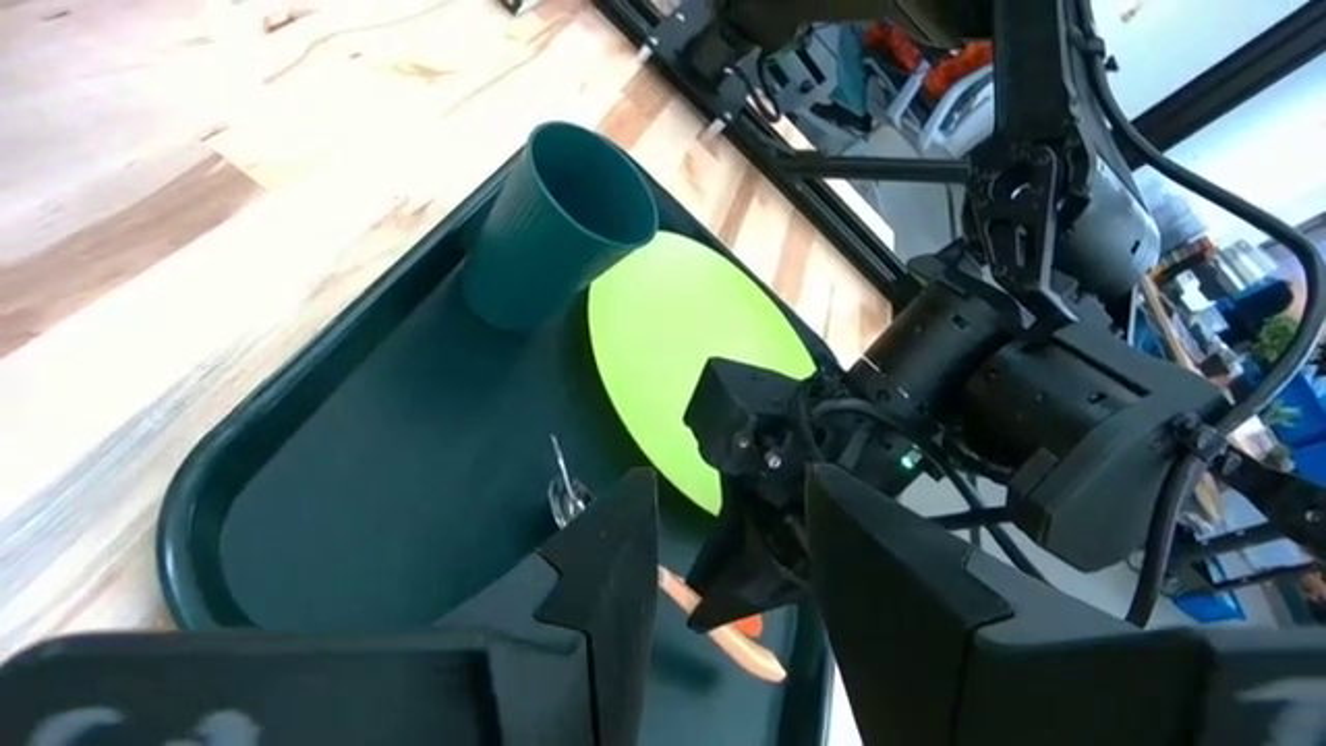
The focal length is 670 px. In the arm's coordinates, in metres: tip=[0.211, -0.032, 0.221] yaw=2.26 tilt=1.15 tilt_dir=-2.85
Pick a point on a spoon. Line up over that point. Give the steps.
Spoon: pixel (753, 655)
Spot straight below the gripper: (296, 718)
Error right in the picture ≈ 0.219 m
Error up in the picture ≈ 0.054 m
Picture right, in the arm's axes = (cos(yaw), sin(yaw)) = (cos(2.26), sin(2.26)) = (-0.636, 0.772)
Picture up, in the arm's axes = (-sin(yaw), cos(yaw)) = (-0.772, -0.636)
Move = error right * picture right + error up * picture up = 0.219 * (-0.636, 0.772) + 0.054 * (-0.772, -0.636) = (-0.181, 0.135) m
Goal = tip + move = (0.211, -0.032) + (-0.181, 0.135) = (0.030, 0.103) m
Distance to move = sqrt((-0.181)^2 + 0.135^2) = 0.226 m
Lined up before the move (within 0.02 m)? 0.226 >= 0.02, so no
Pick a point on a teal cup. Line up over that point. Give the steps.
Teal cup: pixel (550, 199)
Spot straight below the gripper: (296, 718)
Error right in the picture ≈ 0.016 m
Error up in the picture ≈ 0.210 m
Picture right, in the arm's axes = (cos(yaw), sin(yaw)) = (cos(2.26), sin(2.26)) = (-0.636, 0.772)
Picture up, in the arm's axes = (-sin(yaw), cos(yaw)) = (-0.772, -0.636)
Move = error right * picture right + error up * picture up = 0.016 * (-0.636, 0.772) + 0.210 * (-0.772, -0.636) = (-0.172, -0.121) m
Goal = tip + move = (0.211, -0.032) + (-0.172, -0.121) = (0.039, -0.153) m
Distance to move = sqrt((-0.172)^2 + (-0.121)^2) = 0.210 m
Lined up before the move (within 0.02 m)? 0.210 >= 0.02, so no
